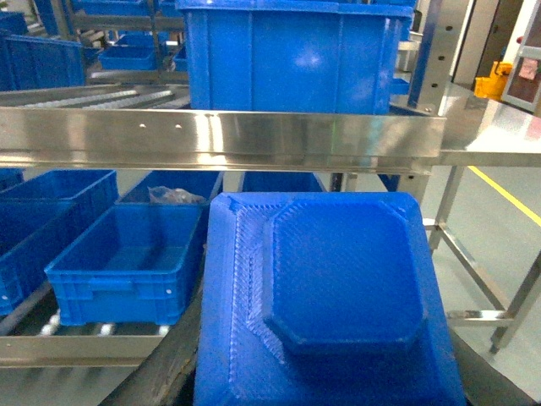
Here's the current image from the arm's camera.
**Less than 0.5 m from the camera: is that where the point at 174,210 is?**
no

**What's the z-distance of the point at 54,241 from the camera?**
Approximately 107.9 cm.

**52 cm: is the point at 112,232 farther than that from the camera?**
yes

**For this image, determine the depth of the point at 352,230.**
About 6.4 cm from the camera.

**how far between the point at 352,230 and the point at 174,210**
~119.0 cm

